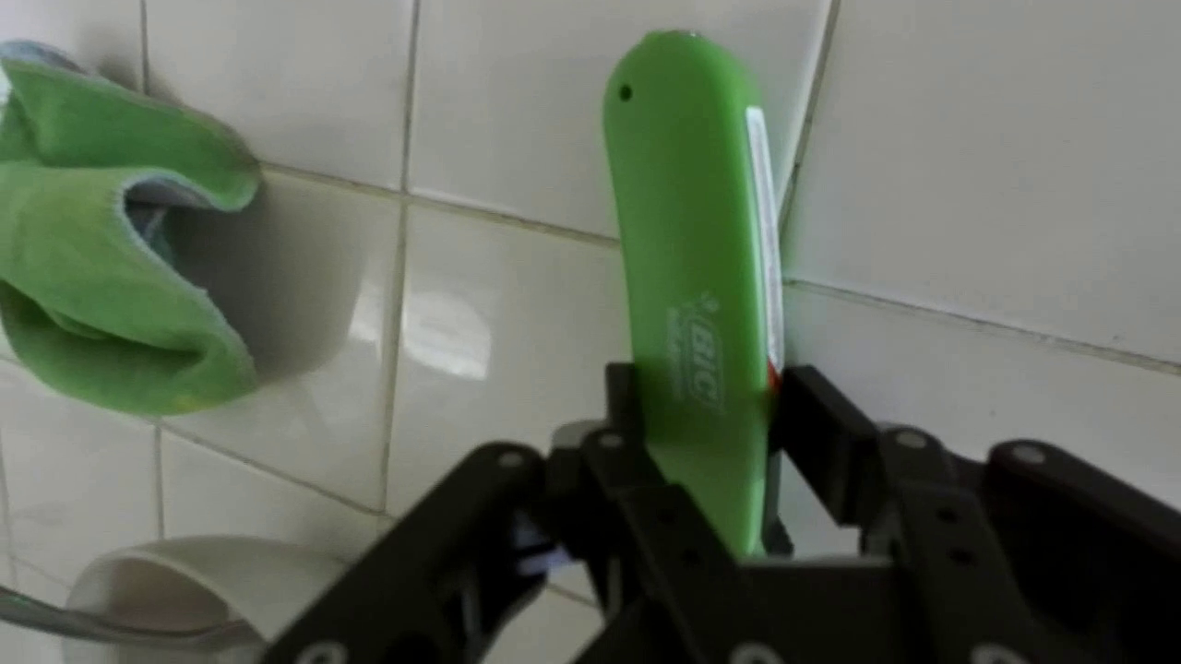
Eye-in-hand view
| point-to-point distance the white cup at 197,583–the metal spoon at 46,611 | 45 mm |
